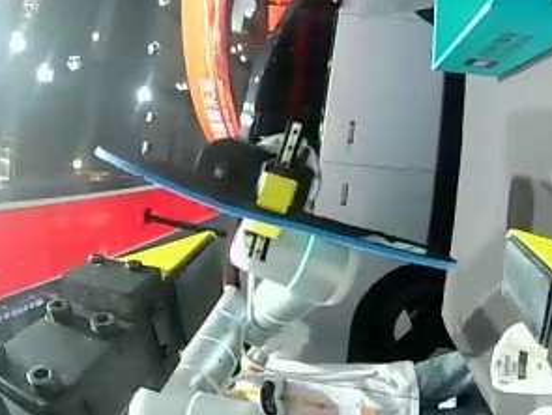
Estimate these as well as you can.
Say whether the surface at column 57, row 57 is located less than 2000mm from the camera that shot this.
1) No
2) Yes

1

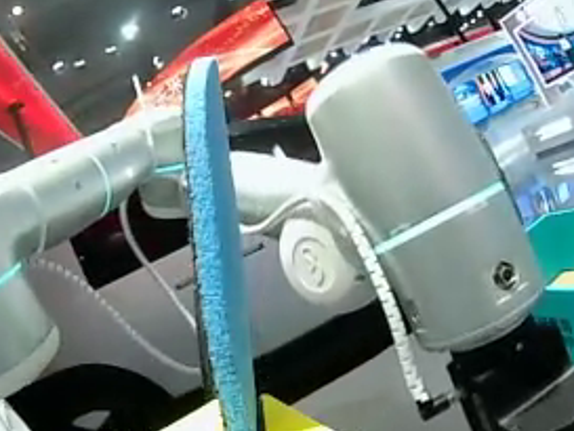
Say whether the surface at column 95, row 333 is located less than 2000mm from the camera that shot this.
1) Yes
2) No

2

